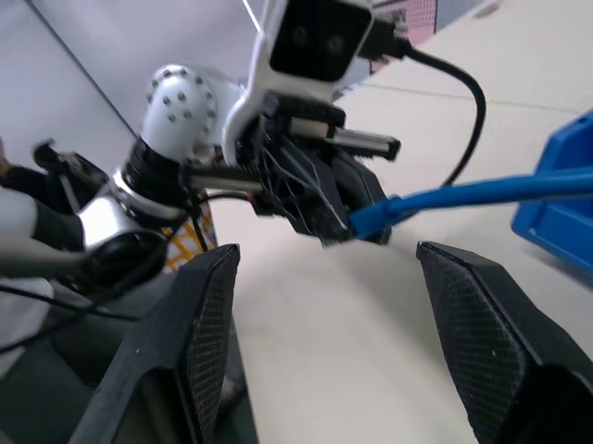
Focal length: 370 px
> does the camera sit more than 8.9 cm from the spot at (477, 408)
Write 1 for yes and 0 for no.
0
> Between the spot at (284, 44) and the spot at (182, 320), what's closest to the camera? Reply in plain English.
The spot at (182, 320) is nearer the lens.
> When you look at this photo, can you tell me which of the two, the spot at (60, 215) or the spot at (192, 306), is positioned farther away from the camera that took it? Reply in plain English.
the spot at (60, 215)
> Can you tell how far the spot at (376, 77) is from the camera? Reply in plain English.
Roughly 74.5 cm from the viewpoint.
